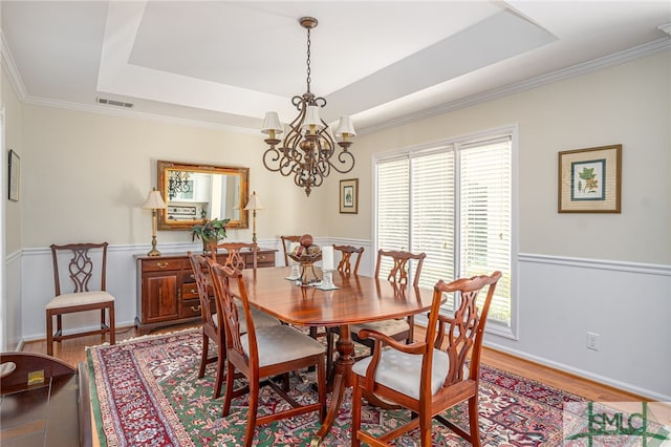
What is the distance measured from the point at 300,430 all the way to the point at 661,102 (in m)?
3.22

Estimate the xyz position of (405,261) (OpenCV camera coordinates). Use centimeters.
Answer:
(57, 31, 314)

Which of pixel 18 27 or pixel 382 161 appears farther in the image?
pixel 382 161

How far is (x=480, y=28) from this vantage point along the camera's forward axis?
9.42 ft

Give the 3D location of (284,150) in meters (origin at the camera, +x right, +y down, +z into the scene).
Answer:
(-0.40, -0.57, 2.97)

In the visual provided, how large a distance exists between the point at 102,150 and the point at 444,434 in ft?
13.9

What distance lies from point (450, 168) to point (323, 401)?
9.20 ft

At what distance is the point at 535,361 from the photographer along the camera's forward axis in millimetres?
3322

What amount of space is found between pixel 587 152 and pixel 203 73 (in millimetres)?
3525

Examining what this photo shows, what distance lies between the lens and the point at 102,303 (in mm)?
3562

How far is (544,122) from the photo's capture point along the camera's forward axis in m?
3.27

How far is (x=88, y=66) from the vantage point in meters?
3.06

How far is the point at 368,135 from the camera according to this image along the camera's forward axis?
519 cm

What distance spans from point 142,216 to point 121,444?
9.43 ft

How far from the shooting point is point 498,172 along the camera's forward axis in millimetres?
3672

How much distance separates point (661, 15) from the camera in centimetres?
228

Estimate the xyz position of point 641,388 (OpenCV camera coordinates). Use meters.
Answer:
(2.18, 1.18, 2.72)

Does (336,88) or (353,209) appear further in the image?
(353,209)

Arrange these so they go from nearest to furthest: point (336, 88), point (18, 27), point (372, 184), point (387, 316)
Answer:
point (387, 316)
point (18, 27)
point (336, 88)
point (372, 184)

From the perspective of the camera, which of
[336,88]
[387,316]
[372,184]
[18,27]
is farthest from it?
[372,184]

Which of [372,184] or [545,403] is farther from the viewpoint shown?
[372,184]

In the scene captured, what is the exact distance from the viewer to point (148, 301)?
4.05m

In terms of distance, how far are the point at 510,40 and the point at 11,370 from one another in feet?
11.1
